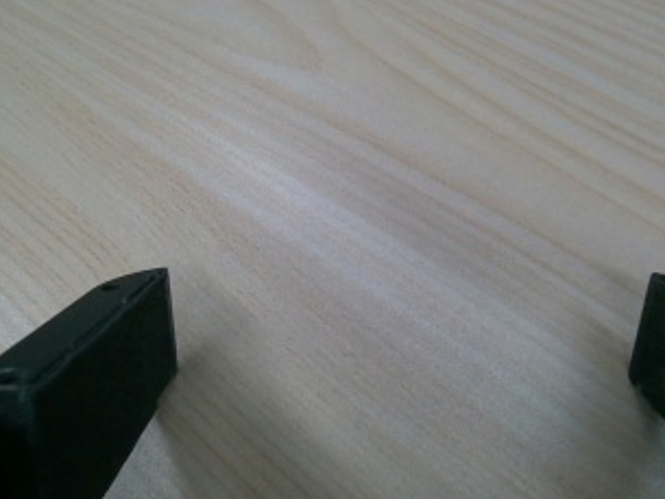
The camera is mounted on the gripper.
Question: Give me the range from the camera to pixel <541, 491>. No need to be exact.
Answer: 3 in

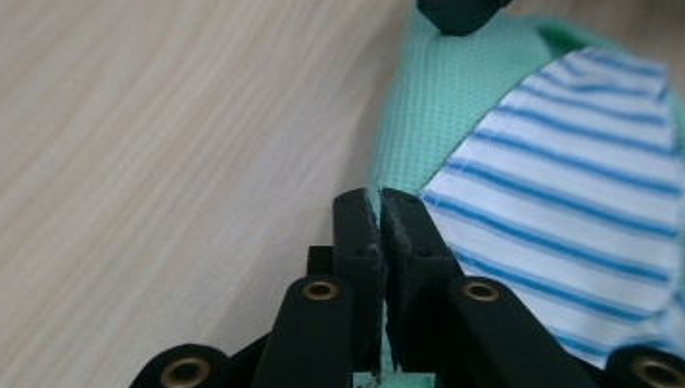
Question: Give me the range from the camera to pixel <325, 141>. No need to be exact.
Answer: 7 in

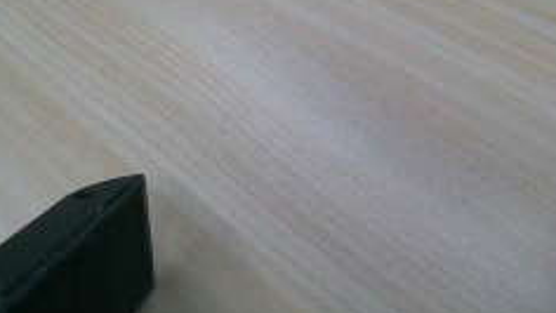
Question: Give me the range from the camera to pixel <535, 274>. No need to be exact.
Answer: 4 in

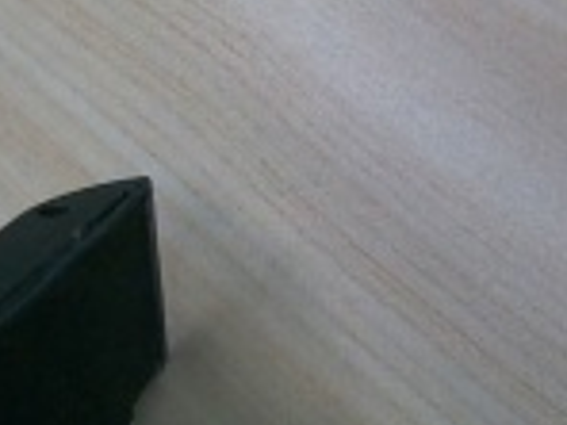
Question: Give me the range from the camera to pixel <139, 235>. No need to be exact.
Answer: 3 in

